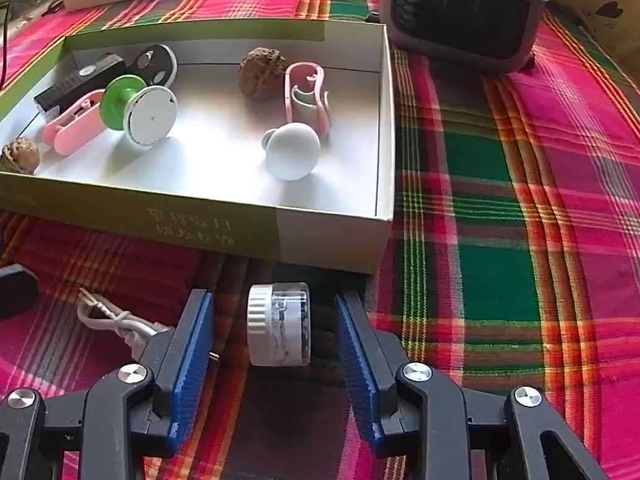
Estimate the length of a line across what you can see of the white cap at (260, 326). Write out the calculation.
Actual span: about 2.5 cm
Endpoints: (257, 284), (264, 366)
Span in pixels = sqrt((264 - 257)^2 + (366 - 284)^2) = 82 px
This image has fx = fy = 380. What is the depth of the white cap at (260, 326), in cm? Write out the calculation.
Distance = focal length * actual span / span in pixels = 380 * 2.5 / 82 = 11.6 cm
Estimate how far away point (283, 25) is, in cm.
21.4
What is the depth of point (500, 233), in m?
0.146
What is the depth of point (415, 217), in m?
0.157
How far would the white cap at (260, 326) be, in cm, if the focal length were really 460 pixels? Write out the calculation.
Distance = focal length * actual span / span in pixels = 460 * 2.5 / 82 = 14.0 cm
